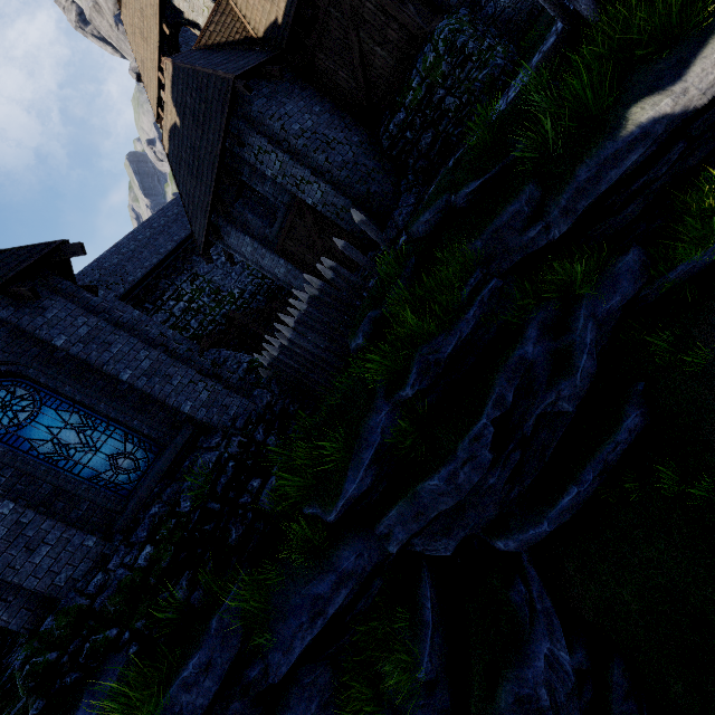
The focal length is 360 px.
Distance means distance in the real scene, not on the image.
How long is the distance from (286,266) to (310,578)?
10999mm

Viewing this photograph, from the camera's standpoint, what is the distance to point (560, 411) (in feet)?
20.0

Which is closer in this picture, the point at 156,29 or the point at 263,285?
the point at 156,29

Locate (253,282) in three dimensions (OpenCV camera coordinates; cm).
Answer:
(-768, -554, 2628)

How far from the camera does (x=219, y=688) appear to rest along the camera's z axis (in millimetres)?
5547

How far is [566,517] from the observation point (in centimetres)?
625

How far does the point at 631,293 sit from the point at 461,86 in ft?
25.6

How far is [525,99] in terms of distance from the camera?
7.27 meters

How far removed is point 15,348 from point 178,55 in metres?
10.7

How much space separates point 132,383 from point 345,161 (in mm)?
8612

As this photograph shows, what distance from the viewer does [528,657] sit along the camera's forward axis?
557 centimetres

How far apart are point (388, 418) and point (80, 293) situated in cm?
803

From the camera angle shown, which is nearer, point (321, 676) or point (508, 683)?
point (508, 683)

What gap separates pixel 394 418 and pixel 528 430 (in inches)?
86.4

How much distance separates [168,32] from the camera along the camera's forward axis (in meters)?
14.2

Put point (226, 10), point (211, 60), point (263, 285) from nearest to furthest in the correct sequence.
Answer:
1. point (211, 60)
2. point (226, 10)
3. point (263, 285)

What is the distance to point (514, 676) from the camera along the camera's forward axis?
17.8 feet

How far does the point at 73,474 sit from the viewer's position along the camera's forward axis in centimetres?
739

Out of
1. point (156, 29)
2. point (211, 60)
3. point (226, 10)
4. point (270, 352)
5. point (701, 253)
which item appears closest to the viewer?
point (701, 253)

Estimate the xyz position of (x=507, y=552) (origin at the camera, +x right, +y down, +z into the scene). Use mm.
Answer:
(3037, 3941, 7227)

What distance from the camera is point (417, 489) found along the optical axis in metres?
5.64

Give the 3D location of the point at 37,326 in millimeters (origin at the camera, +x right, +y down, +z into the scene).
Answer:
(-6932, -665, 7742)
